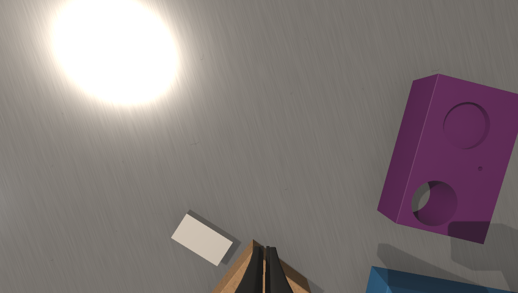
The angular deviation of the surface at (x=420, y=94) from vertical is 0°.
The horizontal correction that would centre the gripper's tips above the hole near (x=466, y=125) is 20.3 cm.
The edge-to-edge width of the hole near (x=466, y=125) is 4.5 cm.
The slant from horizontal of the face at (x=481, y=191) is 0°.
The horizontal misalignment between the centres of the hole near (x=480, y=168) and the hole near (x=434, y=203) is 5.4 cm.
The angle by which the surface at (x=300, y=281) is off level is 90°.
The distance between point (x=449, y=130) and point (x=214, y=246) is 26.3 cm.
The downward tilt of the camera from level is 86°.
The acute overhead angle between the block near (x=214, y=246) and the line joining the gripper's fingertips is 31°.
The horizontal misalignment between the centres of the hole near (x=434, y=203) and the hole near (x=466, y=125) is 7.9 cm.
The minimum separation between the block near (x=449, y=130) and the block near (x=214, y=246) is 16.2 cm.
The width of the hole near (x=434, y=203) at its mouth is 4.5 cm.
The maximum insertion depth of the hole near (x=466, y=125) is 0.6 cm.
